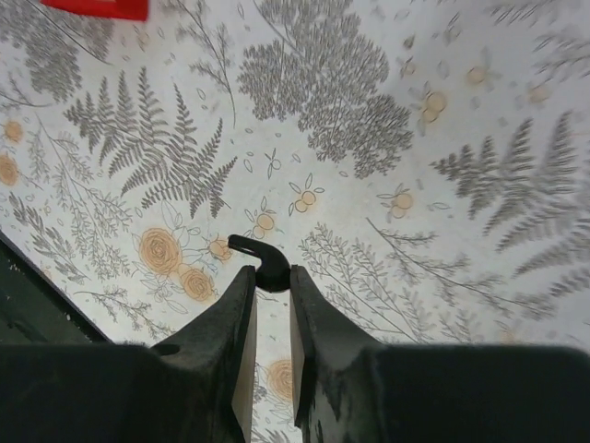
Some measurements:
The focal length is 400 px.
Q: So which is further, the point at (63, 108) or the point at (316, 311)?
A: the point at (63, 108)
Q: So which is further, the point at (290, 67) or the point at (560, 118)?
A: the point at (290, 67)
Q: Camera-to-point at (530, 315) range? No need to be exact.
A: 24 cm
Q: Can you measure the point at (259, 188) to the point at (558, 333)? No need to be exact.
A: 21 cm
Q: Where along the depth axis is the point at (259, 188), counting from the camera? No need to be exact.
A: 28 cm
Q: What's the distance from my viewpoint to the point at (558, 333)? No need to be exact.
A: 24 cm
